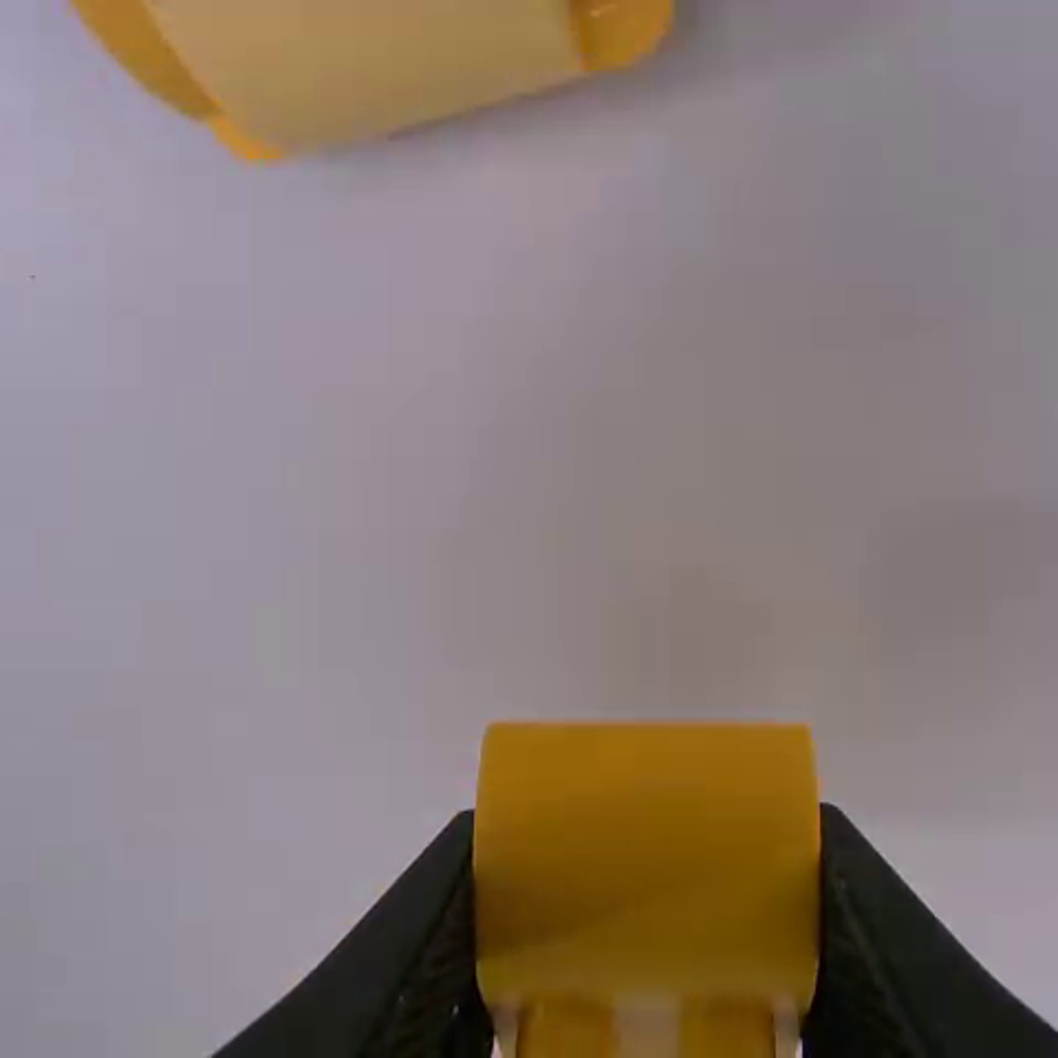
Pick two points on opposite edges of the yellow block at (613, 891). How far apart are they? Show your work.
True span ≈ 3.1 cm
Edges: (477, 891), (816, 891)
Span in pixels = 816 − 477 = 339 px
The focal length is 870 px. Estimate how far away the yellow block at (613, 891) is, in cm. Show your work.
Depth = focal length × true span ÷ span in pixels = 870 × 3.1 ÷ 339 = 8.0 cm
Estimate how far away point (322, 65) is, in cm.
7.5
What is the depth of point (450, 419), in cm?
12.6
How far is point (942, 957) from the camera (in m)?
0.062
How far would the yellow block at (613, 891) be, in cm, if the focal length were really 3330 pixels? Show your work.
Depth = focal length × true span ÷ span in pixels = 3330 × 3.1 ÷ 339 = 30.5 cm
